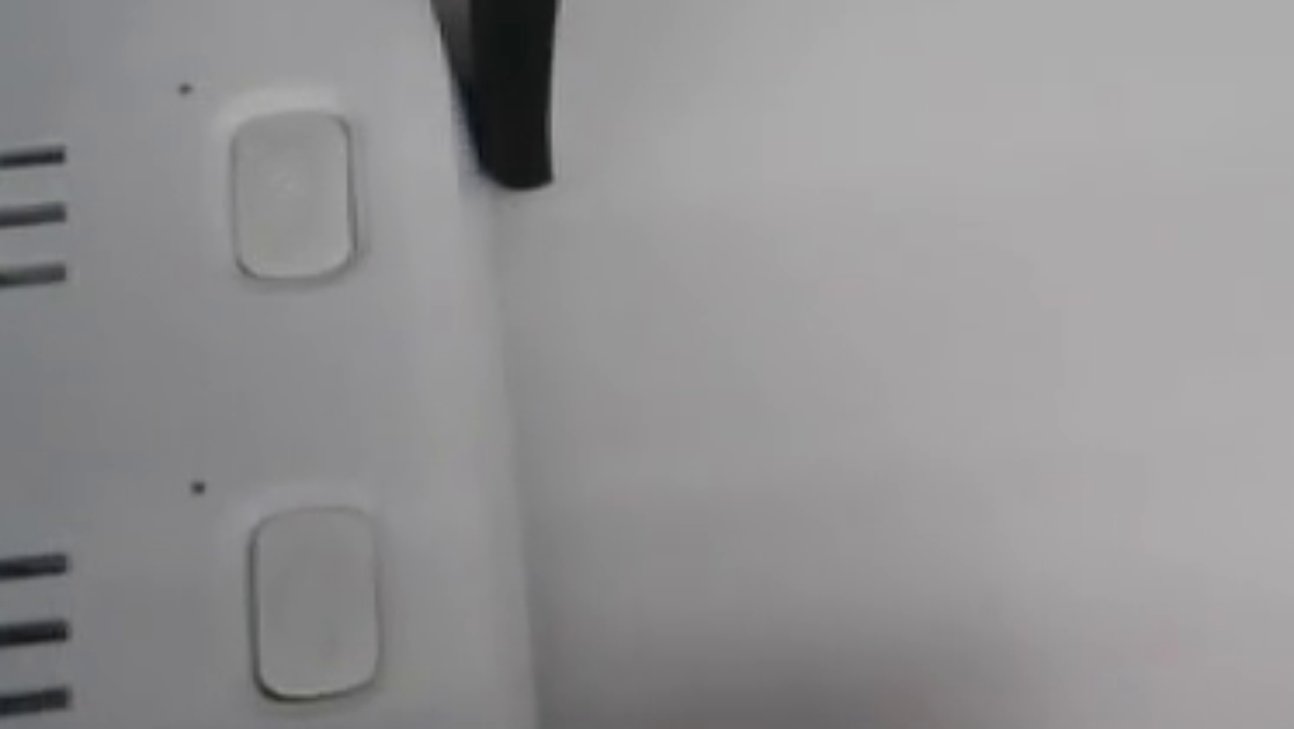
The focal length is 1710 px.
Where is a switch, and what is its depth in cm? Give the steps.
Position in the image: (313, 560)
Endpoints: (315, 508), (315, 699)
Apparent size = 699 − 508 = 191 px
Actual size ≈ 1.8 cm
Distance from the camera = focal length × actual size / apparent size = 1710 × 1.8 / 191 = 16.1 cm
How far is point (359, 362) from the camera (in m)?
0.165
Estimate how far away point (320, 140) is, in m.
0.170
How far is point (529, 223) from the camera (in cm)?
19.8
